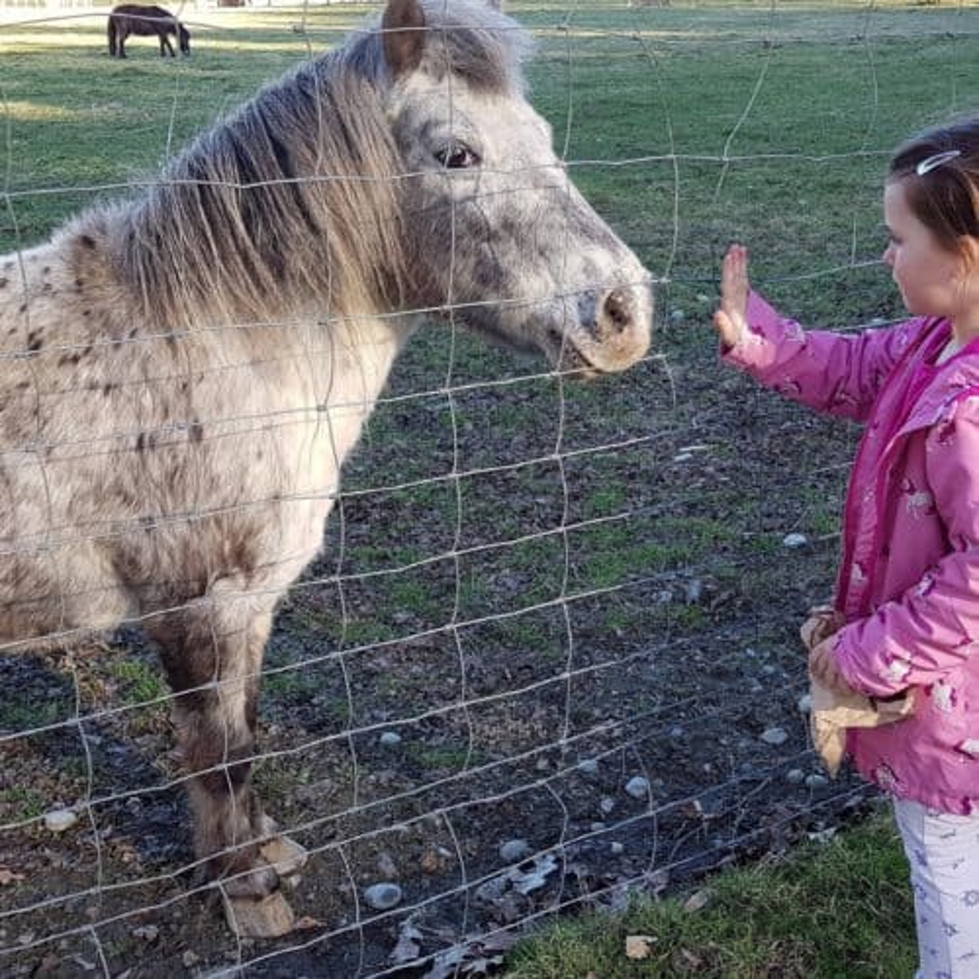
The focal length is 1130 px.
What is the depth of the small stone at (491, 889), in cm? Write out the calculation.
Opposite edges: (477, 900), (512, 876)
Physical size ≈ 11.7 cm
Size in pixels = √((512 − 477)² + (900 − 876)²) = 42 px
Distance from the camera = focal length × physical size ÷ size in pixels = 1130 × 11.7 ÷ 42 = 314.8 cm
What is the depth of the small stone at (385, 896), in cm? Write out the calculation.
Opposite edges: (363, 896), (402, 896)
Physical size ≈ 10.8 cm
Size in pixels = 402 − 363 = 39 px
Distance from the camera = focal length × physical size ÷ size in pixels = 1130 × 10.8 ÷ 39 = 312.9 cm
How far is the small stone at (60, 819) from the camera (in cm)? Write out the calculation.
Opposite edges: (44, 823), (77, 817)
Physical size ≈ 10.2 cm
Size in pixels = √((77 − 44)² + (823 − 817)²) = 34 px
Distance from the camera = focal length × physical size ÷ size in pixels = 1130 × 10.2 ÷ 34 = 339.0 cm
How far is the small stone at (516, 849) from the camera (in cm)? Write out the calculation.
Opposite edges: (499, 851), (530, 851)
Physical size ≈ 9.0 cm
Size in pixels = 530 − 499 = 31 px
Distance from the camera = focal length × physical size ÷ size in pixels = 1130 × 9.0 ÷ 31 = 328.1 cm
